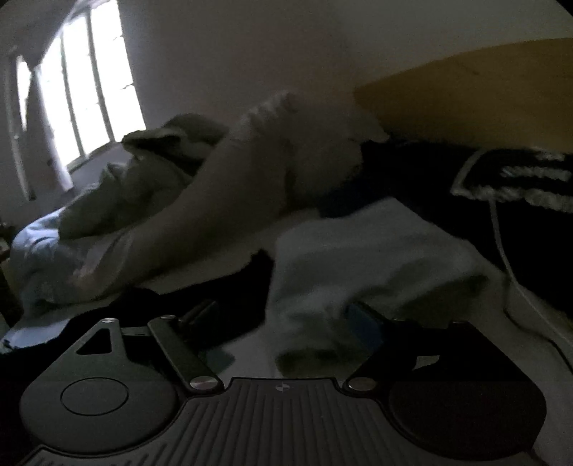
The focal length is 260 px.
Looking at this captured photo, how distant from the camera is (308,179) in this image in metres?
0.797

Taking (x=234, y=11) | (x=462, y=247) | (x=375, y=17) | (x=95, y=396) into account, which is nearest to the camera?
(x=95, y=396)

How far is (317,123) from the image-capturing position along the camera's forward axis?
755 mm

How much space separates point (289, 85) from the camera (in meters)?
1.178

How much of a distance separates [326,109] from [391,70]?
51.9 cm

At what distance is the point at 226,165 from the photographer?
0.715 meters

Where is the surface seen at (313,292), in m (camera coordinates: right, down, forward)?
(0.043, 0.072, 0.345)

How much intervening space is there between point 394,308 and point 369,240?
14.6cm

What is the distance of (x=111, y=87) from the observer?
3.627 ft

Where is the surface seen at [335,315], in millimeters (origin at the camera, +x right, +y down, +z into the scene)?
(59, 84, 275)

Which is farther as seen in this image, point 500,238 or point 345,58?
point 345,58

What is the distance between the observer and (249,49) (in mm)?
1085

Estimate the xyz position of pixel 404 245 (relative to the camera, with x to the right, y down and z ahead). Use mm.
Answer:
(174, 11, 348)

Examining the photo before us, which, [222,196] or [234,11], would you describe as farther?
[234,11]

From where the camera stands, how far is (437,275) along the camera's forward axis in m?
0.269

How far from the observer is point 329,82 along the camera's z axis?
1.207 metres

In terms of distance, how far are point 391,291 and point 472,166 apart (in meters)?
0.432

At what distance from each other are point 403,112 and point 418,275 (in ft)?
3.049

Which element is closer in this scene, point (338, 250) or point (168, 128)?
point (338, 250)

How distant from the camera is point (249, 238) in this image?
69.7cm

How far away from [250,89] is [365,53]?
23.87 inches

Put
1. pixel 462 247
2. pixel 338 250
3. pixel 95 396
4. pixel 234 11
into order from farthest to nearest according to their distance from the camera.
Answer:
1. pixel 234 11
2. pixel 338 250
3. pixel 462 247
4. pixel 95 396

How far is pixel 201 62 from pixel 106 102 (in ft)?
1.952
